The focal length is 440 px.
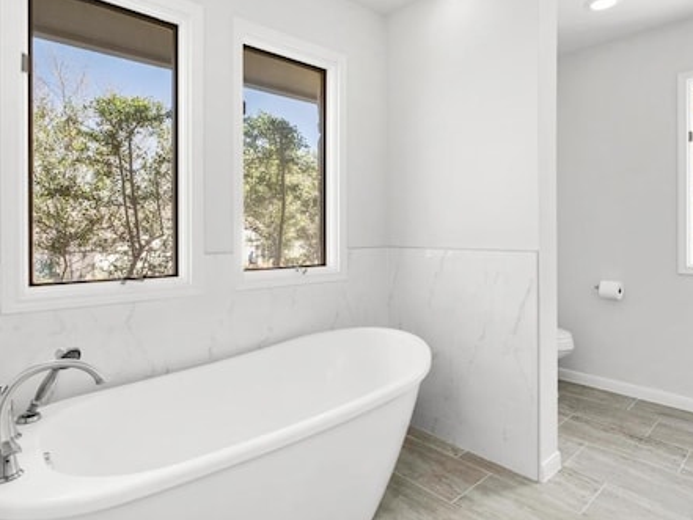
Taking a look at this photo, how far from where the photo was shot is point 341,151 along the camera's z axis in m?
2.63

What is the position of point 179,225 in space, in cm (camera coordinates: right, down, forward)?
(-76, -16, 211)

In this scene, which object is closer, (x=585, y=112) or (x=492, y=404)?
(x=492, y=404)

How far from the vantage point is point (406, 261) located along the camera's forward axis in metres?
2.73

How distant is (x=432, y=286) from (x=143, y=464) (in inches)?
64.2

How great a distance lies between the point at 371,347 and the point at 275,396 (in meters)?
0.55

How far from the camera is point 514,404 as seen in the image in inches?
84.3

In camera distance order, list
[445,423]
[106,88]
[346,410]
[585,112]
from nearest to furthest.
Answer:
[346,410]
[106,88]
[445,423]
[585,112]

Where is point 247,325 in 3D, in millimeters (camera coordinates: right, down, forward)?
(-489, 333, 2280)

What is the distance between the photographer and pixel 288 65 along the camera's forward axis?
253 centimetres

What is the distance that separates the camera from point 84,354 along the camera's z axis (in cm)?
182

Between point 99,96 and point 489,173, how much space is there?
5.98 ft

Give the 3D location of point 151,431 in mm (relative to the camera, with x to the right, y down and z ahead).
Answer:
(-760, 677, 1823)

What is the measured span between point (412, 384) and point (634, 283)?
2.13 metres

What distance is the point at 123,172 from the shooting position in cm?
202

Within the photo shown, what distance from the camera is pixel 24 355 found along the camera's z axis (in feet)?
5.62

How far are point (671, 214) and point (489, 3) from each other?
1799 millimetres

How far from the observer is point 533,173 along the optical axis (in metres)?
2.02

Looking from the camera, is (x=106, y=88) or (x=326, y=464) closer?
(x=326, y=464)

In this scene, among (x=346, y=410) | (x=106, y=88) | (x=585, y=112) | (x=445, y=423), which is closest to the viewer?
(x=346, y=410)

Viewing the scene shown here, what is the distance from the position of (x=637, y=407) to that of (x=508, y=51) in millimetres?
2405

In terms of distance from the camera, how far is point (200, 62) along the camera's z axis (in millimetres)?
2084

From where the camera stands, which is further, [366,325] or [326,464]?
[366,325]
